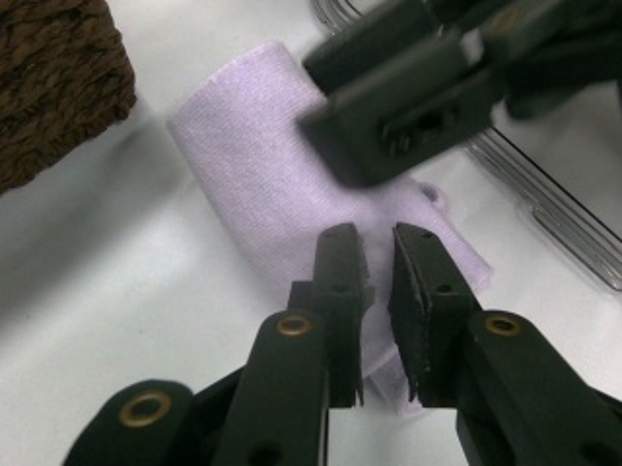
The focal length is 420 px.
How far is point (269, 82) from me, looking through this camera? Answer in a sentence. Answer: Along the camera's viewing axis, point (269, 82) is 3.5 in out.
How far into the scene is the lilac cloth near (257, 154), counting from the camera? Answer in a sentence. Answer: The image puts the lilac cloth near (257, 154) at a depth of 3.8 in.
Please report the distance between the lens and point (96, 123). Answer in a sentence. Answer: Relative to the camera, point (96, 123) sits at a depth of 5.0 in.
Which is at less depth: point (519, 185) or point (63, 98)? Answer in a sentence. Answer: Of point (519, 185) and point (63, 98), the camera is closer to point (63, 98).
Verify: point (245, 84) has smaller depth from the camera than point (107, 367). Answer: yes
